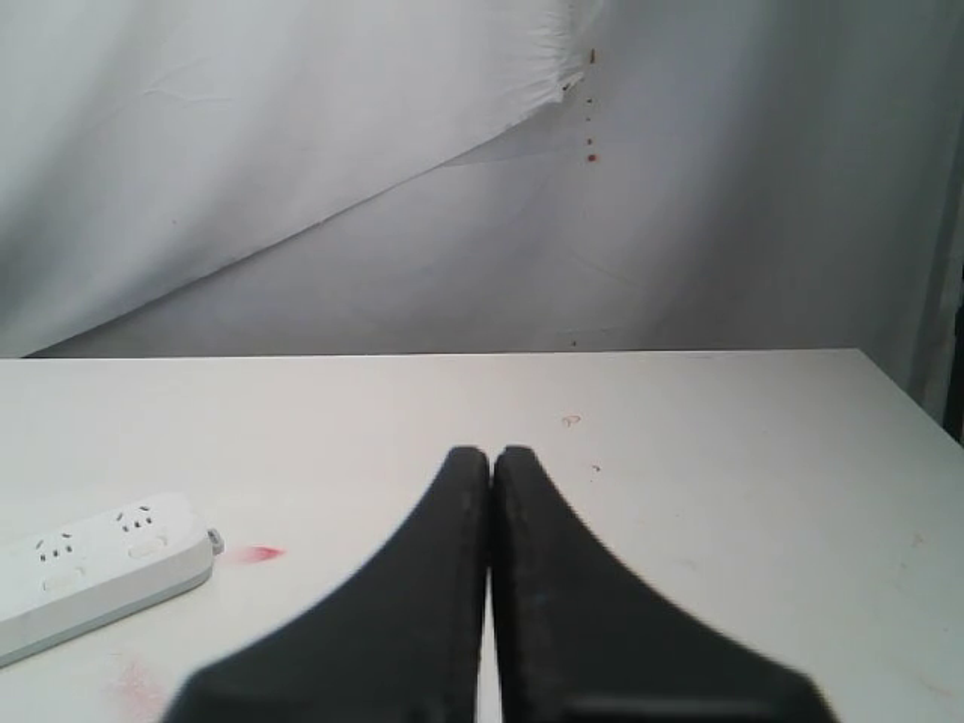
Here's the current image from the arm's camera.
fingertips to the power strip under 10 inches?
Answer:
No.
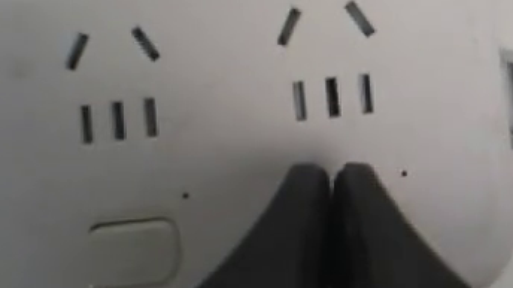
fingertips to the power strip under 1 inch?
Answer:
No.
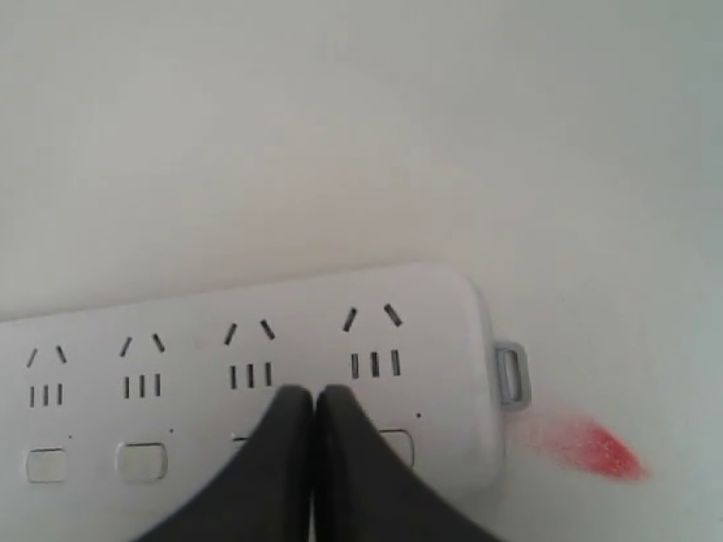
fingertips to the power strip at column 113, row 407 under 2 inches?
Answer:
No.
